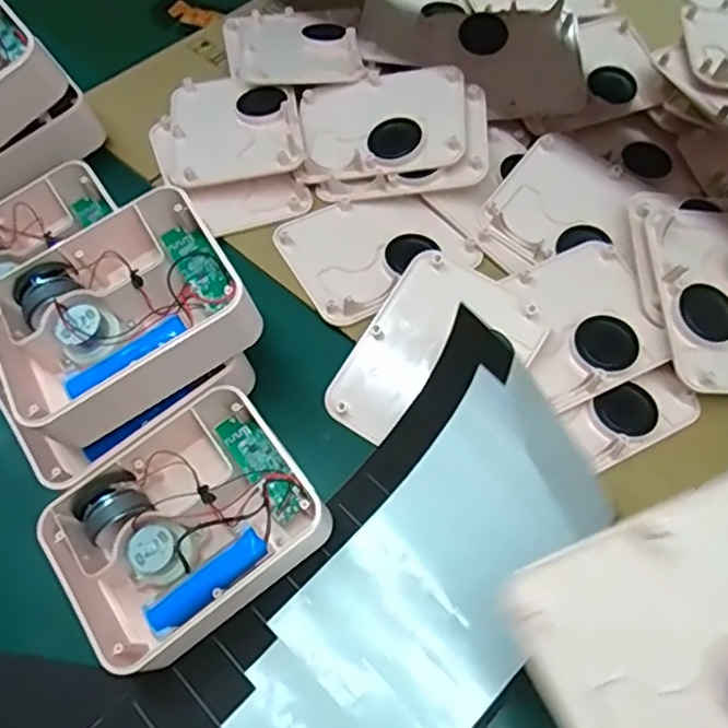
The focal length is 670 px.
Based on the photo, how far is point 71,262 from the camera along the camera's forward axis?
36.6 cm

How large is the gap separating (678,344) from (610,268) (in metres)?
0.07

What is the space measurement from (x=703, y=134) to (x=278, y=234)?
1.088 ft

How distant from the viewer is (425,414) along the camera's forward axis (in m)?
0.39

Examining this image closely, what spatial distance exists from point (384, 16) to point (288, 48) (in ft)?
0.33

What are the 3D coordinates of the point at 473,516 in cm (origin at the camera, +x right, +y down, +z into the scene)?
(6.1, 8.4, 36.9)

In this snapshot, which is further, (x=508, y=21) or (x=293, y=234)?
(x=508, y=21)

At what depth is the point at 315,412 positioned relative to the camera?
41.5 cm

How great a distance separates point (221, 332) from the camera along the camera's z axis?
0.34 metres

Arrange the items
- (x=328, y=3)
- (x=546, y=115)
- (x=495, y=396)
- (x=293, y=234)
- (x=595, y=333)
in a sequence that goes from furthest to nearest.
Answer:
1. (x=328, y=3)
2. (x=546, y=115)
3. (x=293, y=234)
4. (x=595, y=333)
5. (x=495, y=396)

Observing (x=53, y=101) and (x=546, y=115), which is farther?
(x=546, y=115)

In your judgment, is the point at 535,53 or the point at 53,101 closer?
the point at 53,101

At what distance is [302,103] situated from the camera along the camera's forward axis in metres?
0.52

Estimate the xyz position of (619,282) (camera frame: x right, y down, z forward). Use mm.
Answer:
(169, -54, 442)

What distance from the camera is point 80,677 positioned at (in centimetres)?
34.8

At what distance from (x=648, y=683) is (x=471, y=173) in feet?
1.11

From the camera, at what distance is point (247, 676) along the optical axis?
347mm

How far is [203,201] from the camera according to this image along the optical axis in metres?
0.47

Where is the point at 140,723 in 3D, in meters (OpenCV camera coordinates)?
(-0.113, 0.181, 0.336)

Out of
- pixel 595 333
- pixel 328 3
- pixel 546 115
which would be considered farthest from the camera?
pixel 328 3

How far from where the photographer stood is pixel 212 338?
33.4 cm

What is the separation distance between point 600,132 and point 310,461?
34.8 cm

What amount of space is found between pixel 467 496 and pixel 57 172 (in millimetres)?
332
